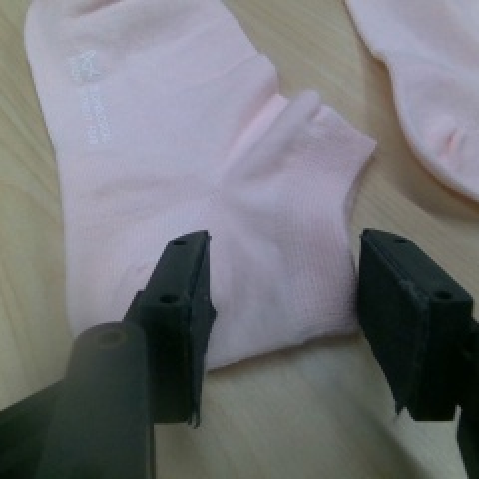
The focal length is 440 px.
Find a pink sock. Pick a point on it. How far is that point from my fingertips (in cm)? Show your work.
Where the fingertips would meet: at (281, 264), depth ≈ 11.2 cm
Pink sock: at (192, 154), depth ≈ 13.0 cm
Forward = object depth - fingertip depth = 13.0 - 11.2 = 1.8 cm
Right of the fingertips ≈ -2.5 cm
Down from the fingertips ≈ -3.2 cm
Straight-line distance = √(forward² + right² + down²) = √(1.8² + (-2.5)² + (-3.2)²) = 4.4 cm
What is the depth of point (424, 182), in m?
0.133
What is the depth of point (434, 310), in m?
0.067
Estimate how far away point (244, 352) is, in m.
0.107
